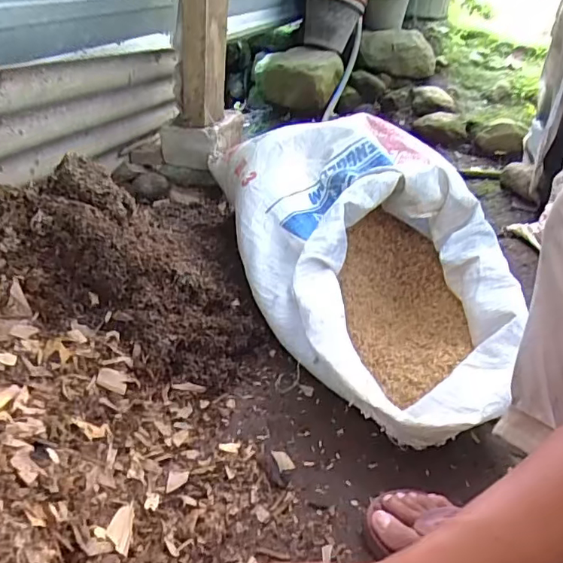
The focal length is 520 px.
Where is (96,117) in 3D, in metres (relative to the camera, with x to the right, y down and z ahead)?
(-0.379, -0.338, 1.075)

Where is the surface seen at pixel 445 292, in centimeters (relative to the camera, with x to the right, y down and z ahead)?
(28.5, 1.9, 91.3)

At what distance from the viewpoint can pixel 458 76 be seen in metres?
2.368

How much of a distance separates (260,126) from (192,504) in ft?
6.112

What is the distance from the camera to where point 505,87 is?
2.269 metres

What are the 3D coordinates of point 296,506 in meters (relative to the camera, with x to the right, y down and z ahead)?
(0.017, 0.259, 0.604)

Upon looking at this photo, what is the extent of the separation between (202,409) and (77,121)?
648mm

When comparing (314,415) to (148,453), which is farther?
(314,415)

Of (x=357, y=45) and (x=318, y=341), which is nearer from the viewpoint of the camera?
(x=318, y=341)

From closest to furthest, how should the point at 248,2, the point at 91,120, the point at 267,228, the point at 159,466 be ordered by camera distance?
the point at 159,466, the point at 267,228, the point at 91,120, the point at 248,2

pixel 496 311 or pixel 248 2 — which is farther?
pixel 248 2

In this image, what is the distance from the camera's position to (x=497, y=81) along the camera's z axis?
91.73 inches

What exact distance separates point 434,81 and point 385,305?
1.722m

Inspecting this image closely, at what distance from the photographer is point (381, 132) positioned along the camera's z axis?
3.473ft

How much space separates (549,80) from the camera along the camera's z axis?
1.605 m

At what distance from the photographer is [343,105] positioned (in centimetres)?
228.8

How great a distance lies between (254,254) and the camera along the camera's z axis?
0.875m

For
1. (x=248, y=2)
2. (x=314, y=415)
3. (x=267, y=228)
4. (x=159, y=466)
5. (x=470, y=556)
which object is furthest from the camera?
(x=248, y=2)

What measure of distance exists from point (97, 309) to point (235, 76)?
2074 mm

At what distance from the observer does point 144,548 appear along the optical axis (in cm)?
52.2

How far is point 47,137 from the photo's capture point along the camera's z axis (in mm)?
936

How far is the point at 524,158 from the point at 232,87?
1.387 metres

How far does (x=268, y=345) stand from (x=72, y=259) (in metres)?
0.321
